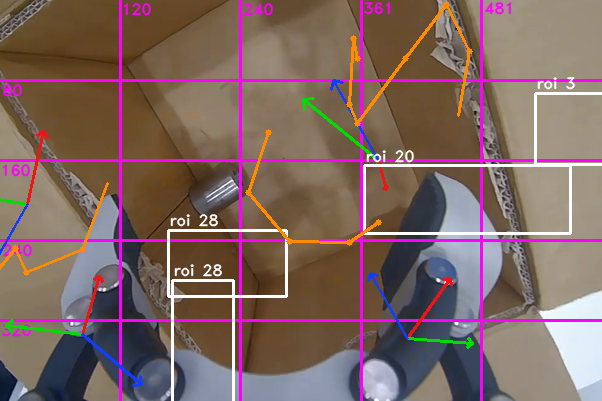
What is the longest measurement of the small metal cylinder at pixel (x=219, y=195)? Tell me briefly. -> Around 6.4 centimeters, longest side.
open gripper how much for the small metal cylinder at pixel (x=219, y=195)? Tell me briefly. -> 3.6 centimeters wide.
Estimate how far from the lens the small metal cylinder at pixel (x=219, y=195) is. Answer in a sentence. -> It's roughly 30.1 centimeters from the lens.
